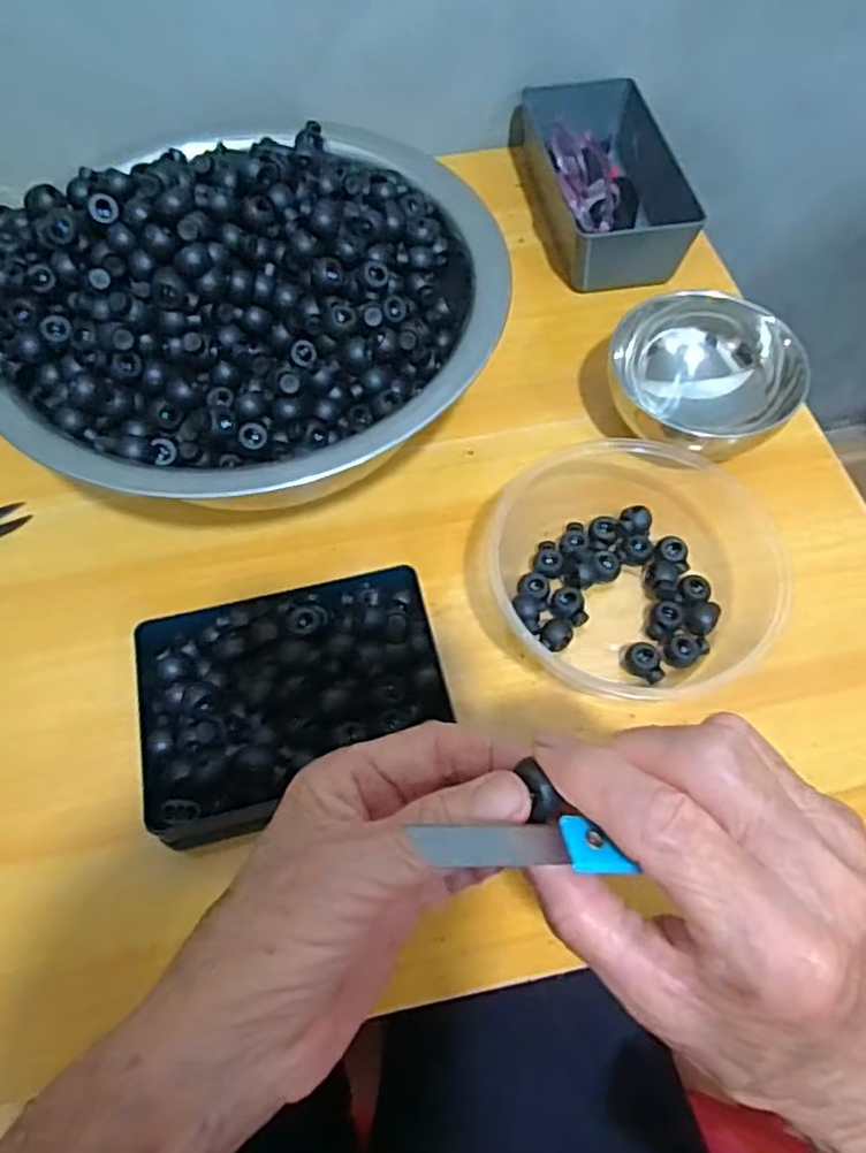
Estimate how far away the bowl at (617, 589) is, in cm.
39.3
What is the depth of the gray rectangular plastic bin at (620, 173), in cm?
54.3
